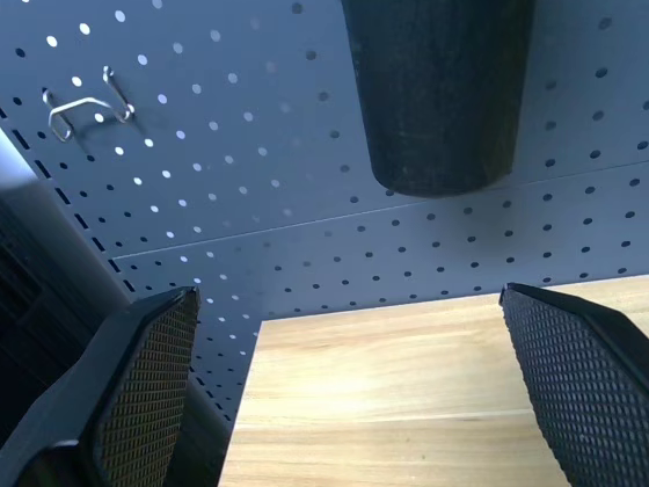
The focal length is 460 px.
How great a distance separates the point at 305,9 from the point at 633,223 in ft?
0.875

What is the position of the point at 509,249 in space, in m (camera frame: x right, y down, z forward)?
(0.143, 0.005, 0.356)

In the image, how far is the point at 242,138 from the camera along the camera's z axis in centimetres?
31.4

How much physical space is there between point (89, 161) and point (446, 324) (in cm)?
30.1

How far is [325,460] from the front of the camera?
0.306 metres

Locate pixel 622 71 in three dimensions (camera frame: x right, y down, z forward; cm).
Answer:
(16.7, -9.6, 25.8)

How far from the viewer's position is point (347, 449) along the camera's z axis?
12.16 inches

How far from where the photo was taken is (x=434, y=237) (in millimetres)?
360

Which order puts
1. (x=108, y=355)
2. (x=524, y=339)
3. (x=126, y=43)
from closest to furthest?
(x=108, y=355)
(x=524, y=339)
(x=126, y=43)

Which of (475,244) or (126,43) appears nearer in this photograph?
(126,43)

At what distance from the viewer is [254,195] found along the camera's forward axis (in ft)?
1.137

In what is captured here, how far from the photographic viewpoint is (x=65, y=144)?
33.5 centimetres

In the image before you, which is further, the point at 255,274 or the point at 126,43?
the point at 255,274

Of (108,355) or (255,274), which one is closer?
(108,355)

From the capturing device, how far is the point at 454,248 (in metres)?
0.363

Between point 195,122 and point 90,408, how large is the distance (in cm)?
27.7

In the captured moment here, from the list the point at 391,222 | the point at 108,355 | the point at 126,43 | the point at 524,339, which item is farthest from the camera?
the point at 391,222

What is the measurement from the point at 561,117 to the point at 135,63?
264 millimetres

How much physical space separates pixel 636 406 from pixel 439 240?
0.302 meters

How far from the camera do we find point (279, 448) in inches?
12.74

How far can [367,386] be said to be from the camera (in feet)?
1.123

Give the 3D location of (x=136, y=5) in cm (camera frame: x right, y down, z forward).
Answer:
(-10.9, -13.8, 26.2)
